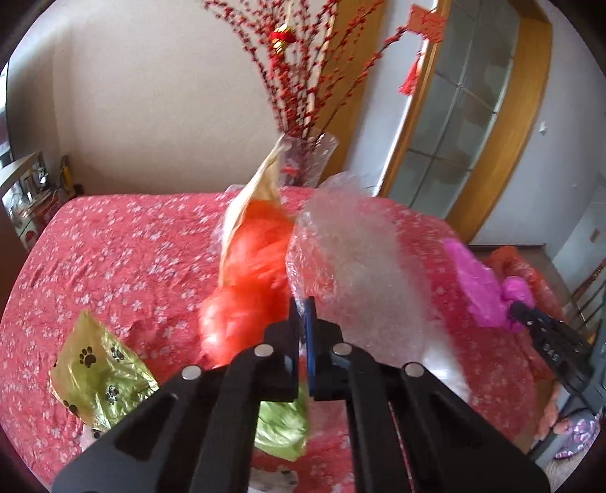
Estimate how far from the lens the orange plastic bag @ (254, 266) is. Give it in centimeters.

13.9 centimeters.

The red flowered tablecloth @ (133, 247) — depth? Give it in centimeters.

20.8 centimeters.

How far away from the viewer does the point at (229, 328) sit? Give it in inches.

4.7 inches.

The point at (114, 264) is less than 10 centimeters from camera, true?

No.

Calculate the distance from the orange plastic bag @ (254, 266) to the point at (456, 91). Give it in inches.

59.6 inches.

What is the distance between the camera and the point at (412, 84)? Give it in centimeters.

27.4 centimeters.

